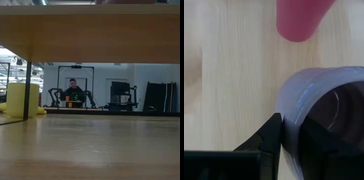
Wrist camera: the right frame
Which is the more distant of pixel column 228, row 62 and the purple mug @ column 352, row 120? pixel column 228, row 62
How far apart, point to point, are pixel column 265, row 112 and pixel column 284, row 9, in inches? approximately 5.1 in
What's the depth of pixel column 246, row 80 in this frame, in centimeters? approximately 22.4 cm
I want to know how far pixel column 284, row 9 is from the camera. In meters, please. approximately 0.186 m
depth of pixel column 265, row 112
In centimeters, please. approximately 21.6 cm
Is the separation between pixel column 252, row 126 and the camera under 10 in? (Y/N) Y
